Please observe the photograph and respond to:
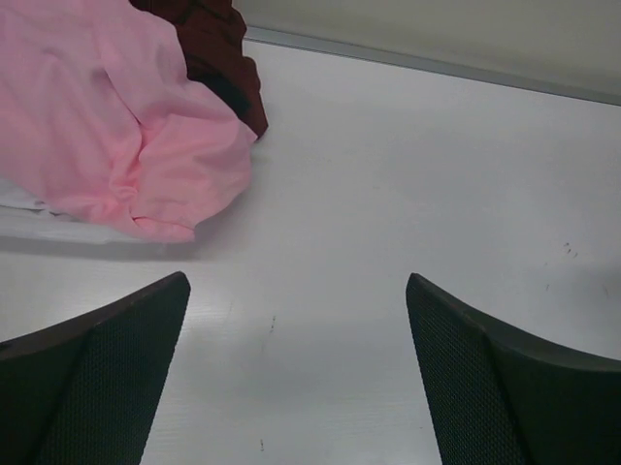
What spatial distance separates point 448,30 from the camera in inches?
23.15

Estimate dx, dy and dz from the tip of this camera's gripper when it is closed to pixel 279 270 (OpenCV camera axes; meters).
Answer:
(-0.032, 0.026, 0.323)

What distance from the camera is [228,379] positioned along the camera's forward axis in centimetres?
42.4

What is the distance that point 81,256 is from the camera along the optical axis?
0.415 m

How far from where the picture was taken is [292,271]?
0.476 metres

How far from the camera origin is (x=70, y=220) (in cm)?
34.8

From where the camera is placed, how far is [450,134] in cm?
60.5

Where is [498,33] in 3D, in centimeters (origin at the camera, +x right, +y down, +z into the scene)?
(29.7, -32.1, 59.6)

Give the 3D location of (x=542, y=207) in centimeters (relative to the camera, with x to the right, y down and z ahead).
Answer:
(38.1, -4.7, 62.0)

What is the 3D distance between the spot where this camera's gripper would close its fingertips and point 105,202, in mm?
246

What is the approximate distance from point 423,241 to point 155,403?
18.54 inches

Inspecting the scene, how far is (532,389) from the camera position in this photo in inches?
2.52

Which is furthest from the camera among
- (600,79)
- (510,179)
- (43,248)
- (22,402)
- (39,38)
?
(600,79)

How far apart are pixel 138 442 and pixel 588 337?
679 mm

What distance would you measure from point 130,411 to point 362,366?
402 mm

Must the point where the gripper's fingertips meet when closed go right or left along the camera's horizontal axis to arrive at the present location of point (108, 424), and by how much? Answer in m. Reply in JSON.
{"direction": "left", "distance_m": 0.043}

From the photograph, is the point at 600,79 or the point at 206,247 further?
the point at 600,79

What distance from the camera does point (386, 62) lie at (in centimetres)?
60.8

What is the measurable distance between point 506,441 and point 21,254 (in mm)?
475

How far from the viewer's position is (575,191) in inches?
25.63

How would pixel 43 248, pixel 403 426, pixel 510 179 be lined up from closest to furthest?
1. pixel 43 248
2. pixel 403 426
3. pixel 510 179

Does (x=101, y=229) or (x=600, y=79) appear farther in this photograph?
(x=600, y=79)

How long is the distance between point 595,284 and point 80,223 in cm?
72.6

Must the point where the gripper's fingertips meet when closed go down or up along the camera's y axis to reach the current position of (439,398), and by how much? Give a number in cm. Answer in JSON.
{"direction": "down", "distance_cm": 3.1}

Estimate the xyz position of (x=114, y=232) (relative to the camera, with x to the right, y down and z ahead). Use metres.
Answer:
(-0.173, -0.004, 0.335)

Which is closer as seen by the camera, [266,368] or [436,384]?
[436,384]

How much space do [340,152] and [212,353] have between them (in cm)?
31.3
